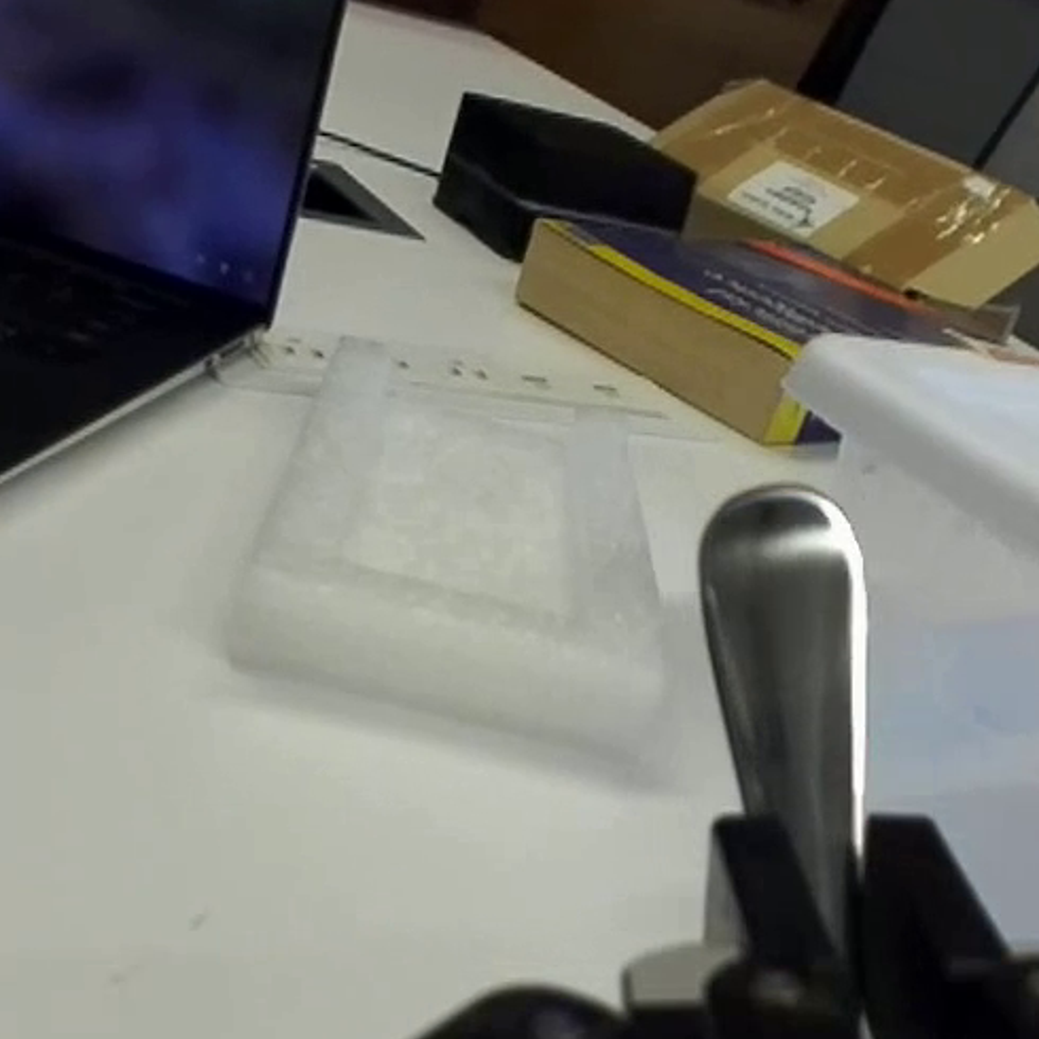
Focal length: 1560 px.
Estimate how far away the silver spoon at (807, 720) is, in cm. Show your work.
Actual size ≈ 1.6 cm
Opposite edges: (723, 725), (865, 718)
Apparent size = √((865 − 723)² + (725 − 718)²) = 142 px
Depth = focal length × actual size ÷ apparent size = 1560 × 1.6 ÷ 142 = 17.6 cm
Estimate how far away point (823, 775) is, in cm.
17.5
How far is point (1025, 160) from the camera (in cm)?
158.0
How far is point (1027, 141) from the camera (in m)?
1.594
